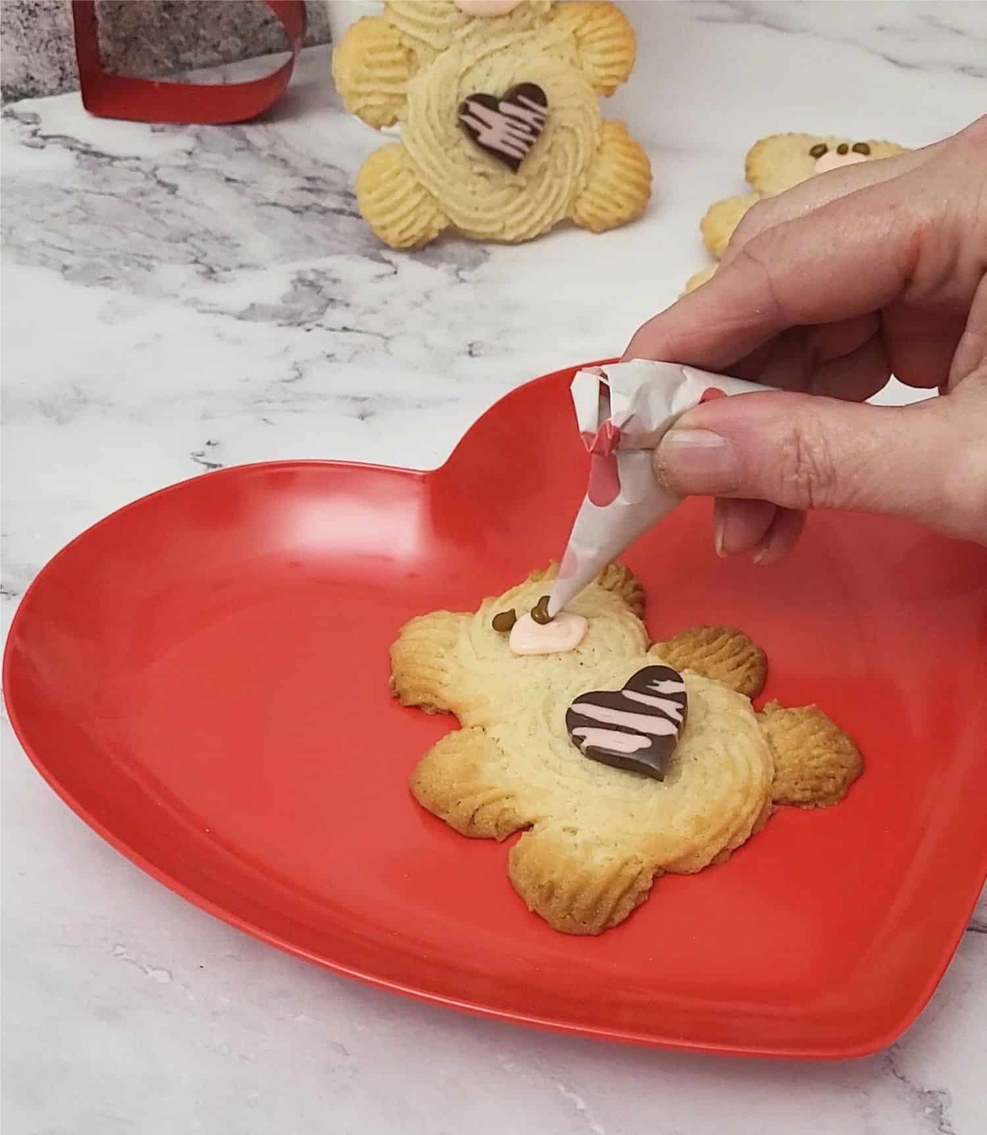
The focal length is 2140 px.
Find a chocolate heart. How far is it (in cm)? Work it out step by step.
Pixel: (632, 721)
Opposite edges: (573, 743), (687, 699)
Apparent span = sqrt((687 - 573)^2 + (743 - 699)^2) = 122 px
Actual span: about 2.6 cm
Distance = focal length * actual span / apparent span = 2140 * 2.6 / 122 = 45.6 cm
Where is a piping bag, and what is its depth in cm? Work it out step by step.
Pixel: (628, 456)
Opposite edges: (553, 615), (666, 363)
Apparent span = sqrt((666 - 553)^2 + (615 - 363)^2) = 276 px
Actual span: about 5.9 cm
Distance = focal length * actual span / apparent span = 2140 * 5.9 / 276 = 45.7 cm
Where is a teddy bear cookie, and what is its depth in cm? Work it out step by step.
Pixel: (606, 743)
Opposite edges: (391, 691), (841, 797)
Apparent span = sqrt((841 - 391)^2 + (797 - 691)^2) = 462 px
Actual span: about 10.0 cm
Distance = focal length * actual span / apparent span = 2140 * 10.0 / 462 = 46.3 cm
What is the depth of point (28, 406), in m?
0.596
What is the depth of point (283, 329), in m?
0.629
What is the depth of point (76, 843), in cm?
47.1
